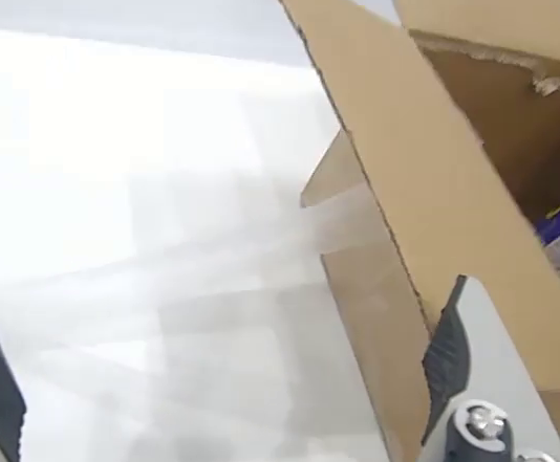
Does the point at [146, 335] lie beyond 10 centimeters of the camera? Yes or no?
Answer: Yes
Which one is less deep in the scene, the point at [525, 454] or the point at [145, 171]? Tell me briefly.
Answer: Going with the point at [525, 454].
Figure out whether the point at [143, 28] or the point at [47, 124] is nearer the camera. Tell me briefly.
Answer: The nearer one is the point at [47, 124].
how far apart the point at [525, 454] and the point at [143, 28]
Report lengths in cm. Tell me briefly.
Answer: Best guess: 173.9 centimeters.
Looking at this photo, what's the depth of the point at [501, 97]? Report lengths in cm. Tell me briefly.
Answer: It's 39.2 centimeters away.
